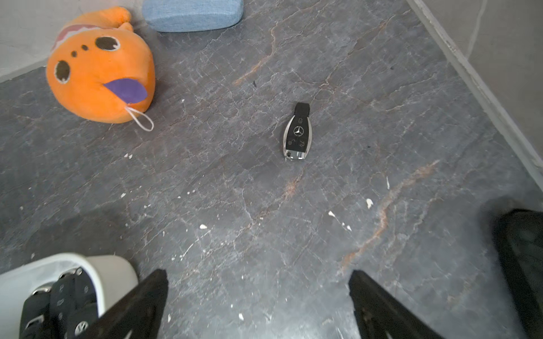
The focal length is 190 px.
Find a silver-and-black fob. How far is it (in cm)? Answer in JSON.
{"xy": [297, 137], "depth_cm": 24.3}
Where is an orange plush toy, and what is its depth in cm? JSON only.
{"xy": [100, 66], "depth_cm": 20.4}
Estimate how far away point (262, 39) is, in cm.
29.8
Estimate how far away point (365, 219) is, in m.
0.227
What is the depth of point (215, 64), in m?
0.294
